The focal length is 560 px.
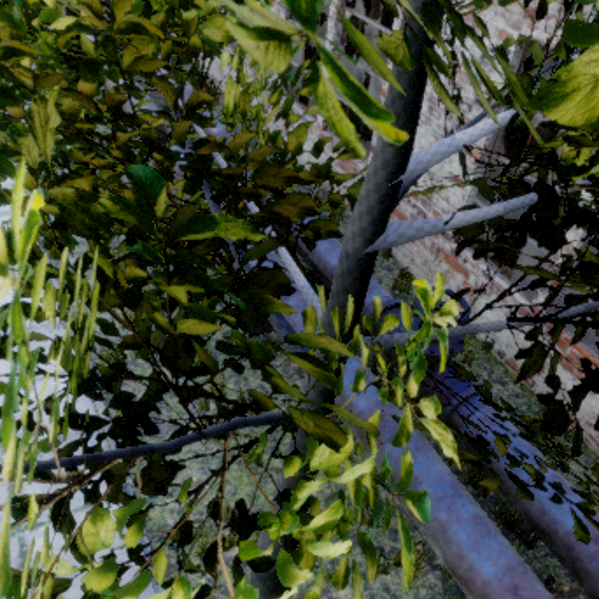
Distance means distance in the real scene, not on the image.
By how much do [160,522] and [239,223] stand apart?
5595 millimetres

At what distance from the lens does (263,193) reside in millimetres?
2911

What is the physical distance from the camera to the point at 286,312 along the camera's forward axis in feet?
4.42

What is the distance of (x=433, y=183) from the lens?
8870 mm

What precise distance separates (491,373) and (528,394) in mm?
609

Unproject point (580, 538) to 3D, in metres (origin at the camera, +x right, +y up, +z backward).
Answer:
(1.04, -0.88, -1.93)

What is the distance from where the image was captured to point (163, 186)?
121 centimetres

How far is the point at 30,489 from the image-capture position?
20.5 feet

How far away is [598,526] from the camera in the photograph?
2.12m

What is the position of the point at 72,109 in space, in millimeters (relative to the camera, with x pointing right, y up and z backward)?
(-953, 816, -2572)

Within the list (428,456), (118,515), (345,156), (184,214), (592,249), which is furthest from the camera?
(592,249)

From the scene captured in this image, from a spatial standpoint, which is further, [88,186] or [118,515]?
[88,186]

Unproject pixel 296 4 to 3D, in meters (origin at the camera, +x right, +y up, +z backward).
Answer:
(0.00, 0.36, -0.69)

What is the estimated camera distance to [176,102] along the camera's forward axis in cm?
256

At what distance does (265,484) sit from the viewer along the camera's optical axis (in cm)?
645

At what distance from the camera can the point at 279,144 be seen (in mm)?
3234

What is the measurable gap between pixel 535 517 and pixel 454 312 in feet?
14.3

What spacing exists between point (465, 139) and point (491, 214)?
14.3 inches

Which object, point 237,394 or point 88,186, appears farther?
point 237,394

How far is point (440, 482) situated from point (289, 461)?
135 inches

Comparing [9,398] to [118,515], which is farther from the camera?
[118,515]

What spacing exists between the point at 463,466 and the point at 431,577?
1.50 metres

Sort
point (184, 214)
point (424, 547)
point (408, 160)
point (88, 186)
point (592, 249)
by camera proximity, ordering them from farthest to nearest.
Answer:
1. point (592, 249)
2. point (424, 547)
3. point (88, 186)
4. point (408, 160)
5. point (184, 214)
